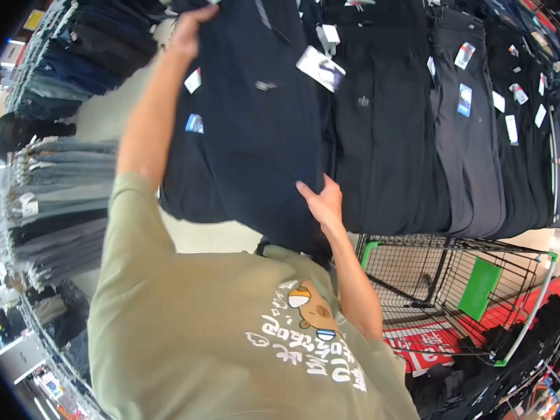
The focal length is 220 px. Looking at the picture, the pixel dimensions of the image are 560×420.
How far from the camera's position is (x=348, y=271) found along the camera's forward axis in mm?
370

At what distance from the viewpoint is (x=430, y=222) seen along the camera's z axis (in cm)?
41.0

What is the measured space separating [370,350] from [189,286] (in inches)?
11.41

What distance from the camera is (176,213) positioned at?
1.738 feet

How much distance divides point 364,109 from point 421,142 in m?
0.163

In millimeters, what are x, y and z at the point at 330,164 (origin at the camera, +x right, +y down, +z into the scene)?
(114, -105, 477)

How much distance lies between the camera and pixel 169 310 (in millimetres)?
174

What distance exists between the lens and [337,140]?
48.8cm

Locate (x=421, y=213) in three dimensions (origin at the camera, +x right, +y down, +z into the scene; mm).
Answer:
(313, 8, 406)

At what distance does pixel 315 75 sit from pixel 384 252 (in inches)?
30.60

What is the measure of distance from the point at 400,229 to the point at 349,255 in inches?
6.19

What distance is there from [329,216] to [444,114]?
446 millimetres

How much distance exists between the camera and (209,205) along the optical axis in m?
0.508

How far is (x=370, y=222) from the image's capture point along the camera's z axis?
0.441m

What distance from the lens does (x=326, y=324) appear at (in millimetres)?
294

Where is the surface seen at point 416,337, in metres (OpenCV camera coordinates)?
(0.847, 0.816, 0.982)

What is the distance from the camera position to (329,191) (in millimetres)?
405
